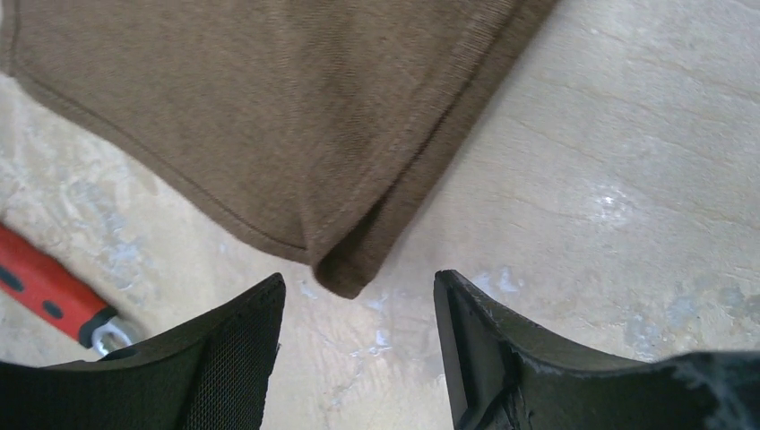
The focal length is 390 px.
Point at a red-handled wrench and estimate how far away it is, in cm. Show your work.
Location: (38, 281)
Endpoints: (43, 318), (73, 276)
Span in pixels = √((73 - 43)² + (318 - 276)²) = 52 px
True span ≈ 3.1 cm
Distance from the camera = focal length · true span / span in pixels = 390 · 3.1 / 52 = 23.2 cm
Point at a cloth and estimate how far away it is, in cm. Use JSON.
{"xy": [297, 107], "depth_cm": 15.7}
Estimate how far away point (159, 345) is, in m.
0.082
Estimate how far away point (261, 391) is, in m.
0.119
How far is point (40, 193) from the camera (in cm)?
22.1
